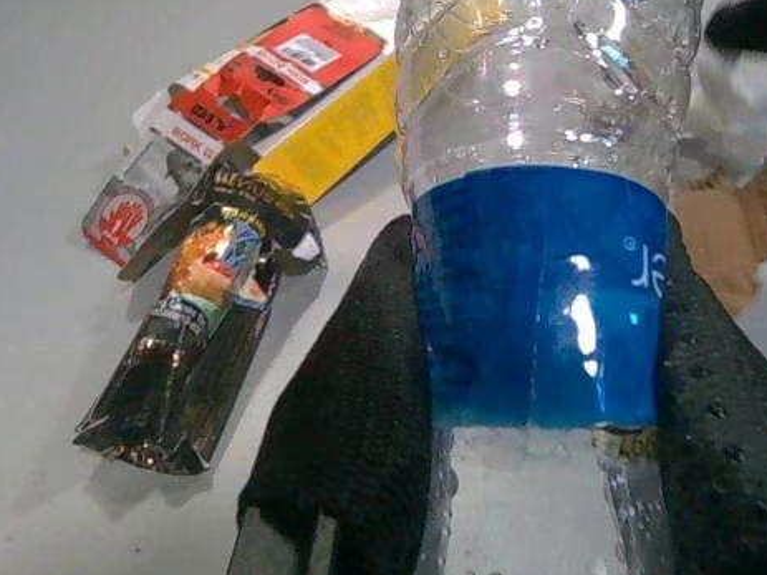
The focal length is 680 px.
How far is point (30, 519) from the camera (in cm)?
20.2
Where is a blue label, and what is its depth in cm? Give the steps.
Position in the image: (539, 260)
Opposite edges: (540, 166), (540, 425)
Span in pixels = 425 − 166 = 259 px
Physical span ≈ 2.4 cm
Distance = focal length × physical span / span in pixels = 680 × 2.4 / 259 = 6.3 cm
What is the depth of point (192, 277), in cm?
22.1
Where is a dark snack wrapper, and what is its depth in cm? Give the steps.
Position in the image: (249, 229)
Opposite edges: (114, 457), (271, 179)
Span in pixels = √((271 − 114)² + (457 − 179)²) = 319 px
Physical span ≈ 11.0 cm
Distance = focal length × physical span / span in pixels = 680 × 11.0 / 319 = 23.4 cm
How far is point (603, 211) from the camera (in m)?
0.066
